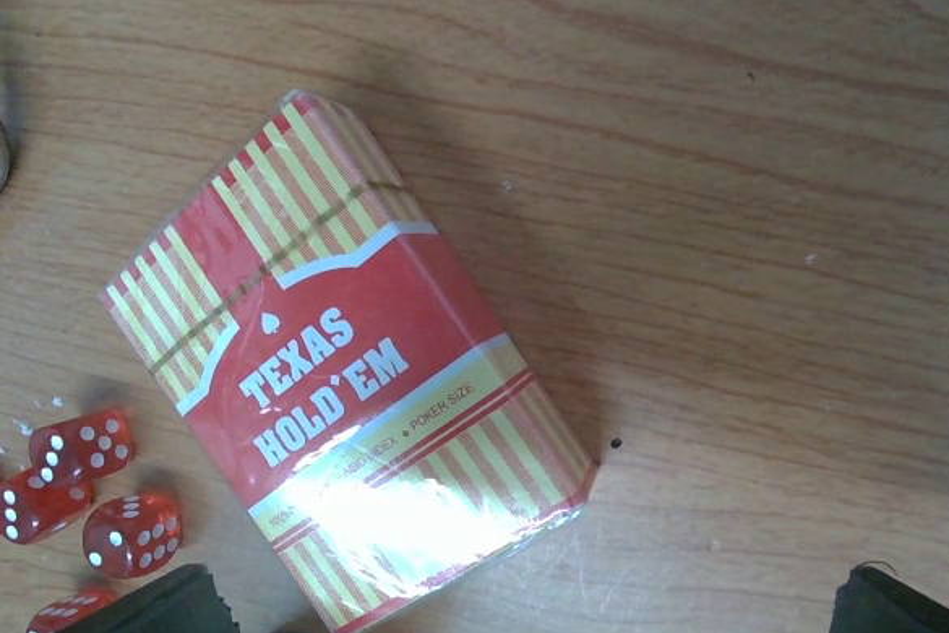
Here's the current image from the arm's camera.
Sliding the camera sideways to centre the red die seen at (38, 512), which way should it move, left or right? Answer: left
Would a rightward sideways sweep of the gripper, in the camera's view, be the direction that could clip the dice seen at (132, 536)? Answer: no
